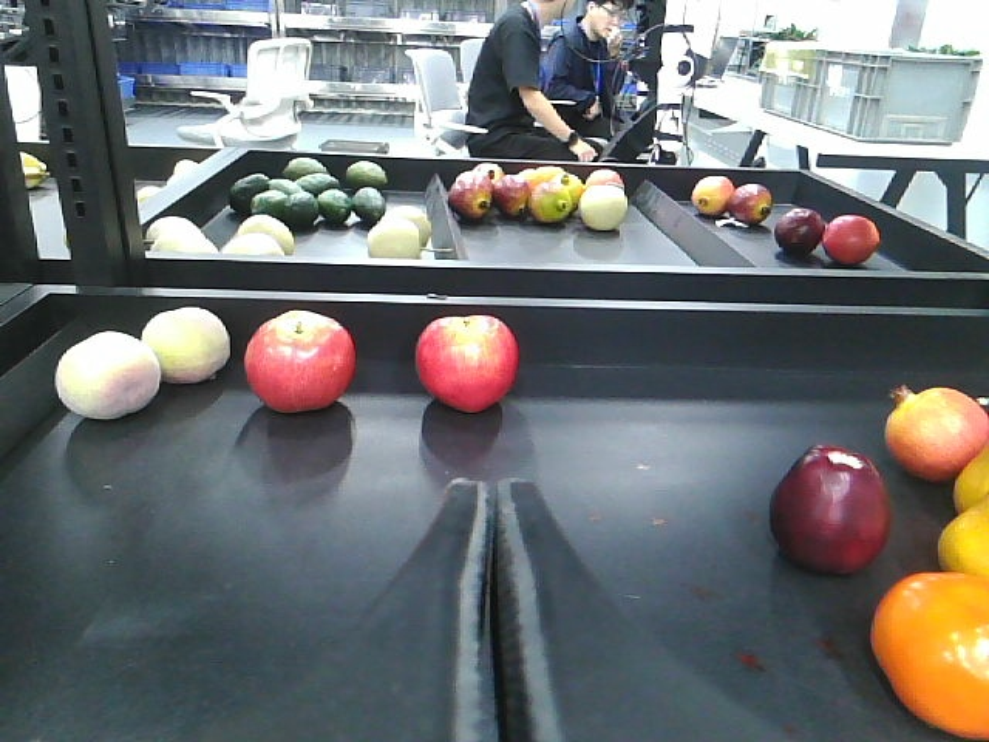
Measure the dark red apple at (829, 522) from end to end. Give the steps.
True span ≈ 8.6 cm
Endpoints: (829, 445), (829, 574)
Span in pixels = 574 − 445 = 129 px
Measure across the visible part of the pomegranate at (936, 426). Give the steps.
True span ≈ 7.9 cm
Endpoints: (934, 481), (938, 387)
Span in pixels = √((938 − 934)² + (481 − 387)²) = 94 px
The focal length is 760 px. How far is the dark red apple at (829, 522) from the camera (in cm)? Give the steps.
Distance from the camera = focal length × true span ÷ span in pixels = 760 × 8.6 ÷ 129 = 50.7 cm
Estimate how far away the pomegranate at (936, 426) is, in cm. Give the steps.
Distance from the camera = focal length × true span ÷ span in pixels = 760 × 7.9 ÷ 94 = 63.9 cm
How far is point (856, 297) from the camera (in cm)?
95.3
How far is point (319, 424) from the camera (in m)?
0.706
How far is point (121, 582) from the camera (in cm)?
50.0
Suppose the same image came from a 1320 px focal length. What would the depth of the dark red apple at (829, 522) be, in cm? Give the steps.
Distance from the camera = focal length × true span ÷ span in pixels = 1320 × 8.6 ÷ 129 = 88.0 cm
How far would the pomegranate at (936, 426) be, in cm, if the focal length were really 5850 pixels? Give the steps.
Distance from the camera = focal length × true span ÷ span in pixels = 5850 × 7.9 ÷ 94 = 491.6 cm
